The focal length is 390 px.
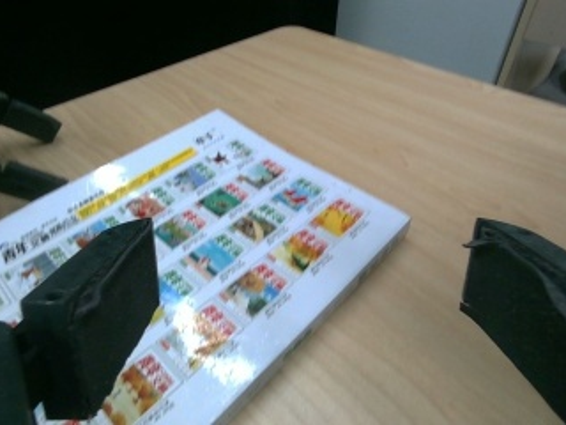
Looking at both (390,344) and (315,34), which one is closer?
(390,344)

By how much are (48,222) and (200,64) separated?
0.300 meters

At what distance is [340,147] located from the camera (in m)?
0.326

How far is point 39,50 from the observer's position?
116.6 centimetres

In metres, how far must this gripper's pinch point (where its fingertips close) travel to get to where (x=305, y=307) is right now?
0.090

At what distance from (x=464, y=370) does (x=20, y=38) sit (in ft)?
4.580

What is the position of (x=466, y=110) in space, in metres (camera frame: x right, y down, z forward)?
(0.176, -0.098, 0.371)

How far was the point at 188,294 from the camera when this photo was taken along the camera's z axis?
0.198 metres

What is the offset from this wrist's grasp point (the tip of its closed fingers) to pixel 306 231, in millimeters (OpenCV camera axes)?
(7, 5, 118)

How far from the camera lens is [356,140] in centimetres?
33.5

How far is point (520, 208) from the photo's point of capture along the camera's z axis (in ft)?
0.882

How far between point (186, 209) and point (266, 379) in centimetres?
11.7

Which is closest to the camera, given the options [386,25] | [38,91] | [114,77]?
[38,91]

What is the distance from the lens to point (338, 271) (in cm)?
20.9

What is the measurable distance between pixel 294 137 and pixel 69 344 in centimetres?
29.6

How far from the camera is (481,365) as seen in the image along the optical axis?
188mm

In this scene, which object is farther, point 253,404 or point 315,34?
point 315,34

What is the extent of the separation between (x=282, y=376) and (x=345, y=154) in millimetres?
192

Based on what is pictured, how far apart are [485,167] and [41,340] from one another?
31.8cm

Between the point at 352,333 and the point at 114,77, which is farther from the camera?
the point at 114,77

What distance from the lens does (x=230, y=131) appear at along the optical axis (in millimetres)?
304

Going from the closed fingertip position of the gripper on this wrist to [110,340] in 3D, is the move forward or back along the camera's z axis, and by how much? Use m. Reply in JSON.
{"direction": "back", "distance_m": 0.041}

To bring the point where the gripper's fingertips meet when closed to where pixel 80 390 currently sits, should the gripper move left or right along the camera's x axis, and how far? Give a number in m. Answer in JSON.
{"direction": "left", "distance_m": 0.041}

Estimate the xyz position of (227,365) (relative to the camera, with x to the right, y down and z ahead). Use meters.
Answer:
(-0.025, 0.069, 0.171)

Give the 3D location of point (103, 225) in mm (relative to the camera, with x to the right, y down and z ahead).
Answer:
(-112, 8, 237)

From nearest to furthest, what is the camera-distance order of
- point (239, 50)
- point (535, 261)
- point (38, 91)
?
1. point (535, 261)
2. point (239, 50)
3. point (38, 91)

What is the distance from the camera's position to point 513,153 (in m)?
0.317
